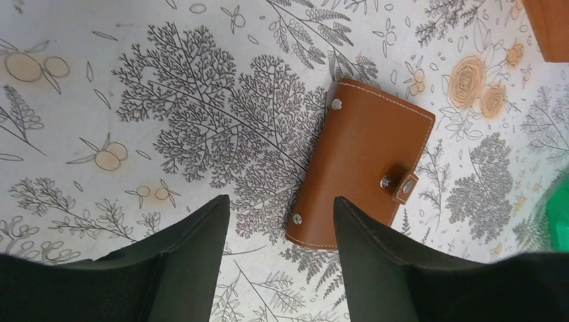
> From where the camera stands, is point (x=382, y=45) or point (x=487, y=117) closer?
point (x=382, y=45)
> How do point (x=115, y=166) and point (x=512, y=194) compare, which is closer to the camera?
point (x=115, y=166)
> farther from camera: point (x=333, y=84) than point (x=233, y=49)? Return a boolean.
true
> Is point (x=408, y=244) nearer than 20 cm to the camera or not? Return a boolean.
true
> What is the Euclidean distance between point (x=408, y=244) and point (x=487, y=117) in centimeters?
21.6
